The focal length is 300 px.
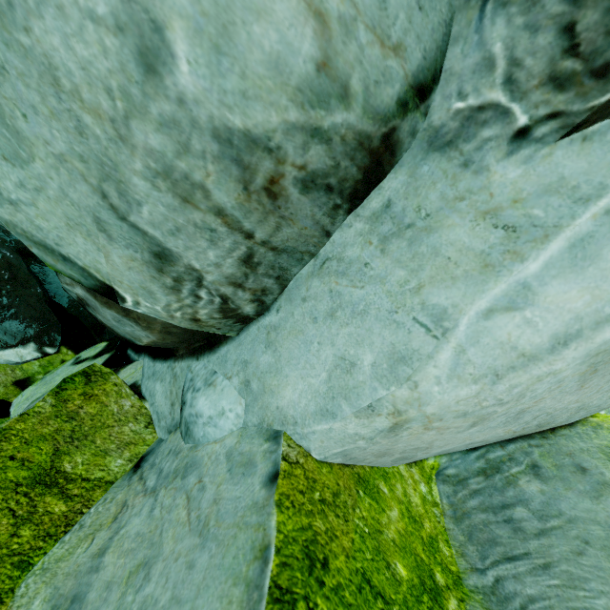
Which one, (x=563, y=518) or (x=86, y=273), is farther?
(x=563, y=518)

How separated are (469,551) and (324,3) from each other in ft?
5.82

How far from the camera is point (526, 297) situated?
28.8 inches

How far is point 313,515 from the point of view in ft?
2.88

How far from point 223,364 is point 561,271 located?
1.20 meters

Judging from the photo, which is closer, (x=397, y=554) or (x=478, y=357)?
(x=478, y=357)

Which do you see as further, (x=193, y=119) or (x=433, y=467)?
(x=433, y=467)

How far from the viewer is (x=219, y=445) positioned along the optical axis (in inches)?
46.6

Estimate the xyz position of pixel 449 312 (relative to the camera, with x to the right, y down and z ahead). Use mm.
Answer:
(371, 18, 785)

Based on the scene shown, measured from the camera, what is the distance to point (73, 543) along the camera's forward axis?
3.86ft

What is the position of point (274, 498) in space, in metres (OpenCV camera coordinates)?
(-0.08, 0.54, 0.85)

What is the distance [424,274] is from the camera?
0.83m

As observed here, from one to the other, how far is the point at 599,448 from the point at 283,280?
147 cm

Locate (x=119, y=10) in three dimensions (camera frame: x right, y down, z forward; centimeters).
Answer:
(-31, -49, 51)

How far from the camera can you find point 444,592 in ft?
3.43

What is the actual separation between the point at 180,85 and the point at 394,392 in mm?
852

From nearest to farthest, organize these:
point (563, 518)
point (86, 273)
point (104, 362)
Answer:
point (86, 273)
point (563, 518)
point (104, 362)

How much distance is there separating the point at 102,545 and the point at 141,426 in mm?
731

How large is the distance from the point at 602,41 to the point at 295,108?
58 cm

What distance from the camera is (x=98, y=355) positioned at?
3.54 m

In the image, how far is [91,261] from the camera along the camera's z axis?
91 centimetres

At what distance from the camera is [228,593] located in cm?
71

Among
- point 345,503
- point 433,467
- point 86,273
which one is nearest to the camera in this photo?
point 86,273
